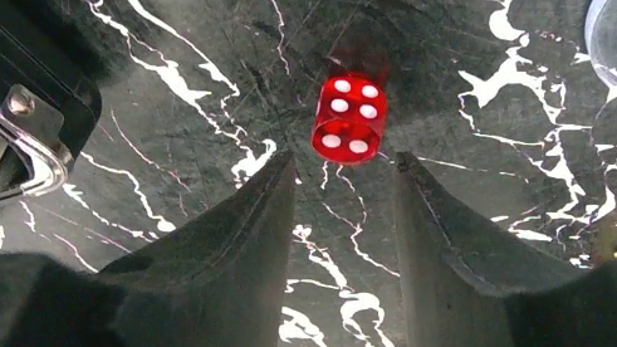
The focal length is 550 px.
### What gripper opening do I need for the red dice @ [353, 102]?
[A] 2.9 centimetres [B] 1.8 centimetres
B

